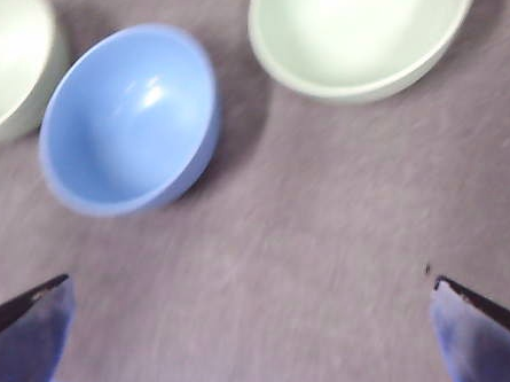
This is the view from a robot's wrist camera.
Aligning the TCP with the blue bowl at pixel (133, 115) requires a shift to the left.
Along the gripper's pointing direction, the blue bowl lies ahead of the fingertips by 11.6 inches.
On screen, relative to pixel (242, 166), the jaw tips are lower.
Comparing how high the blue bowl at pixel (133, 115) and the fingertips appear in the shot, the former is higher.
